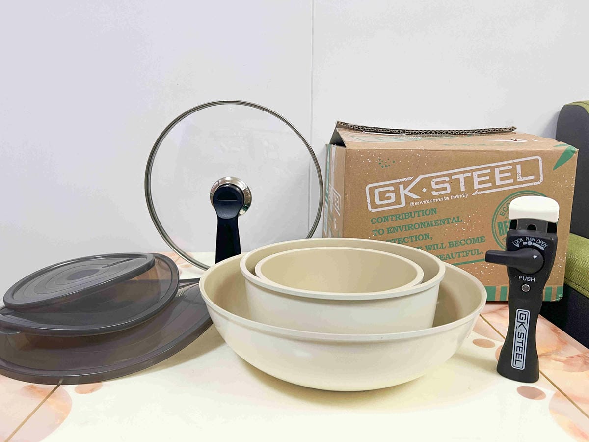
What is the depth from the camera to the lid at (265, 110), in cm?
66.3
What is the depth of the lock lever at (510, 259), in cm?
38.8
